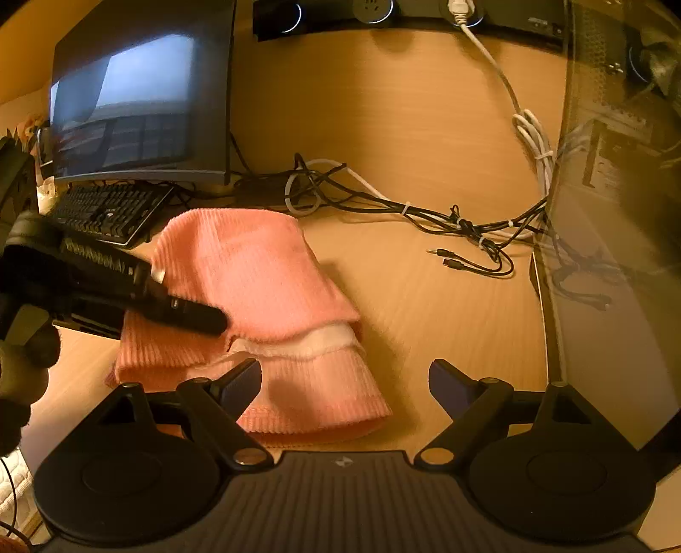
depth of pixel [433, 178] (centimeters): 43.7
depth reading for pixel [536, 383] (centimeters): 22.6
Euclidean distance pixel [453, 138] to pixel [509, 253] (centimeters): 17.9
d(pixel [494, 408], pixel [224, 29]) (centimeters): 40.1
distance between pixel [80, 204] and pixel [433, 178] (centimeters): 67.4
